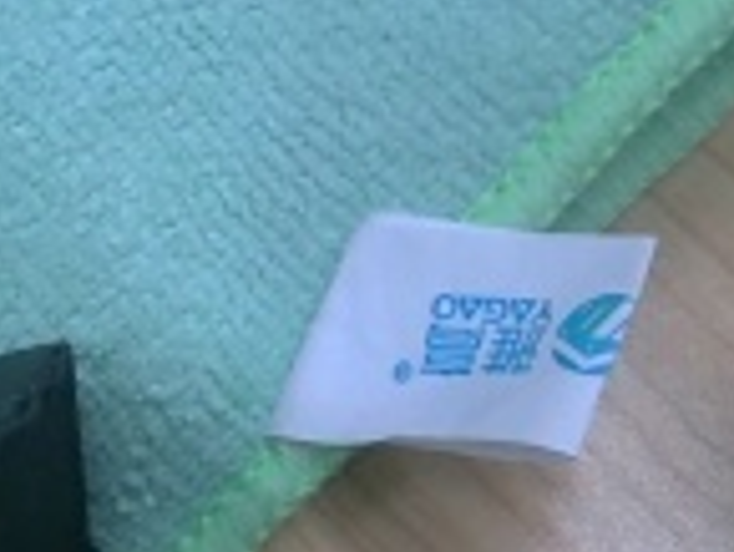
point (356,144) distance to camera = 9.9cm
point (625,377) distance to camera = 11.2cm
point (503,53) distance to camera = 9.8cm
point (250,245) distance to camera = 9.7cm
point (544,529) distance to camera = 10.5cm
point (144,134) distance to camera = 10.2cm
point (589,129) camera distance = 9.5cm
